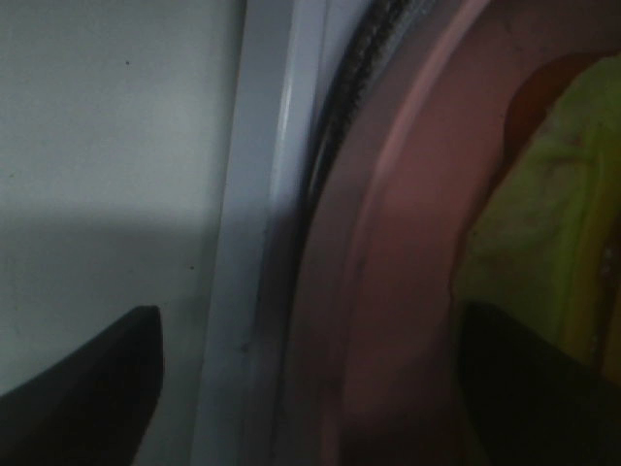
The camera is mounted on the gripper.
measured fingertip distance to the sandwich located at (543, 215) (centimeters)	6.4
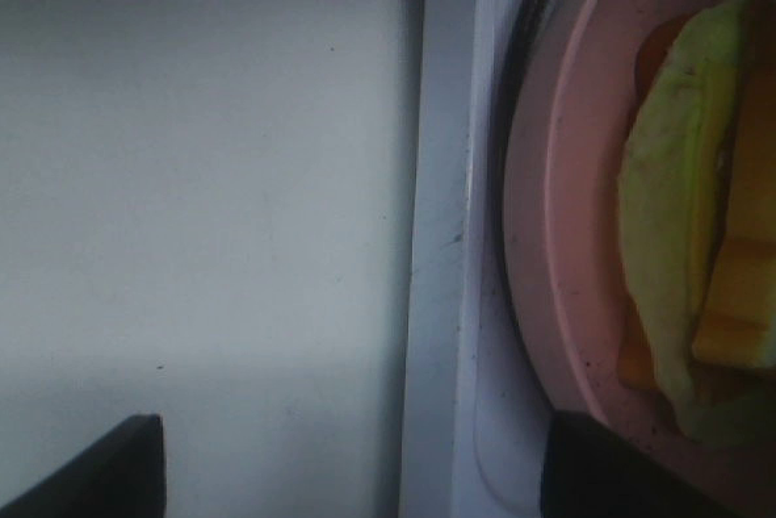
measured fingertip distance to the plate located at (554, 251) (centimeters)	8.4
